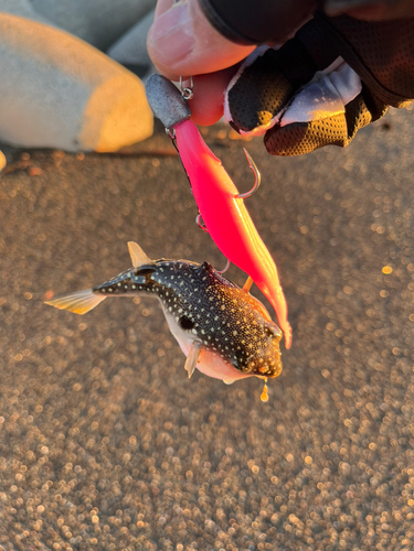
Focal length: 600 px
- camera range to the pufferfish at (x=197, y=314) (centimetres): 20
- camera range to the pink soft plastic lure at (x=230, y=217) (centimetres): 19
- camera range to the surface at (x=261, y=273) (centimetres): 20
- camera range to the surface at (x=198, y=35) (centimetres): 18
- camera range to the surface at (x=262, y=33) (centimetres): 17
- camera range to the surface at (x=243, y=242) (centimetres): 20
